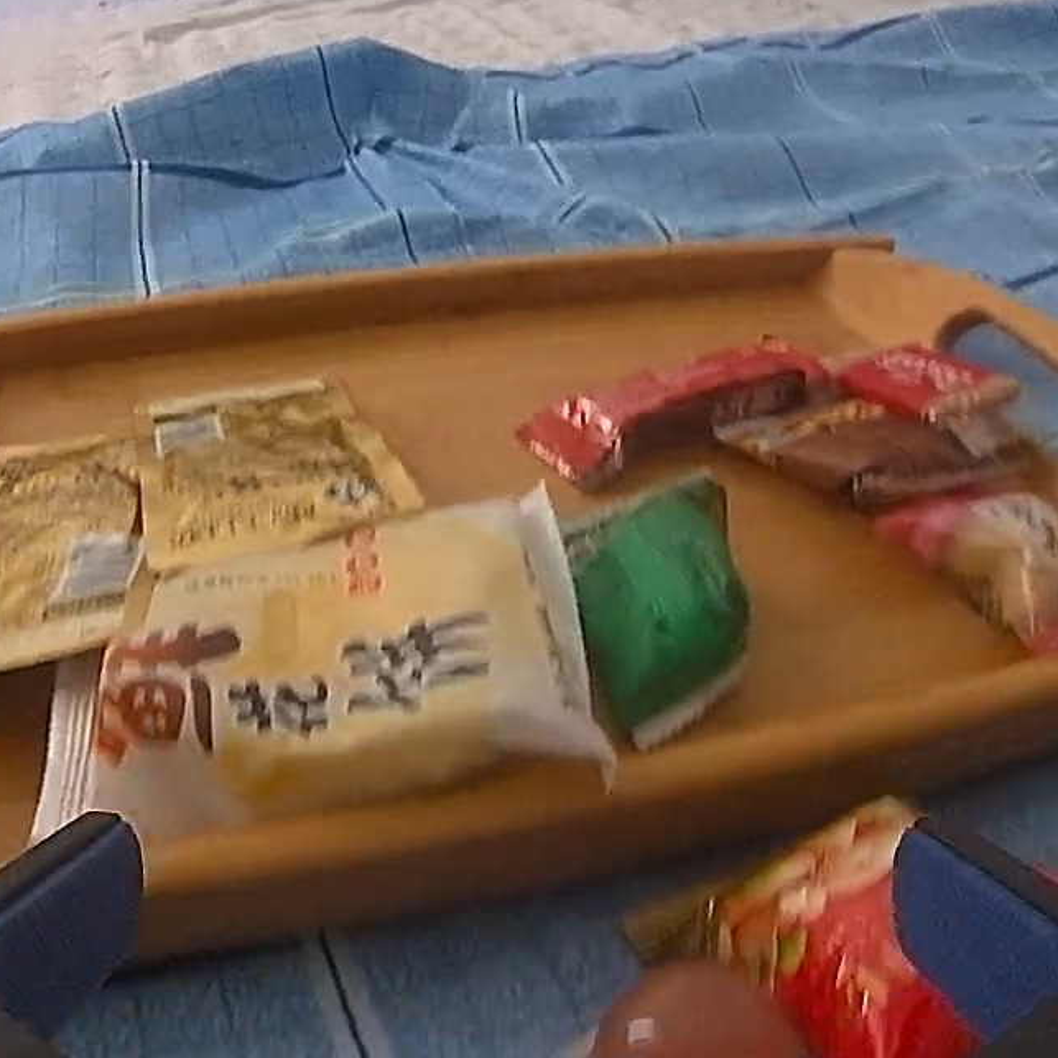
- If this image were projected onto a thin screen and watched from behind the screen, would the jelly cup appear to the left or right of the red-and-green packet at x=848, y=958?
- Right
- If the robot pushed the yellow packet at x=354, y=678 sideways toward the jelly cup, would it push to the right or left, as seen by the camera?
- Right
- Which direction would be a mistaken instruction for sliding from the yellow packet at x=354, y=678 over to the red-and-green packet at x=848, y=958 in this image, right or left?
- Left
